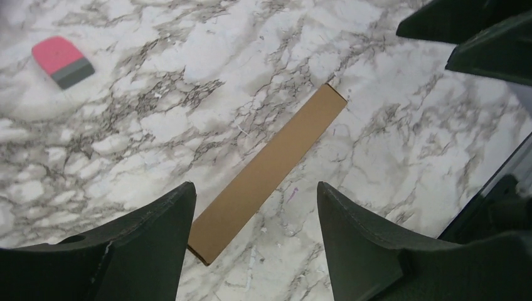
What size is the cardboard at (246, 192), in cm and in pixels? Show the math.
Real size: about 19.6 cm
Endpoints: (193, 252), (337, 93)
Size in pixels = sqrt((337 - 193)^2 + (252 - 93)^2) = 215 px
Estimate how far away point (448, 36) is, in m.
0.244
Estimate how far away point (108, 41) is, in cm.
35.1
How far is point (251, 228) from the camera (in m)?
0.345
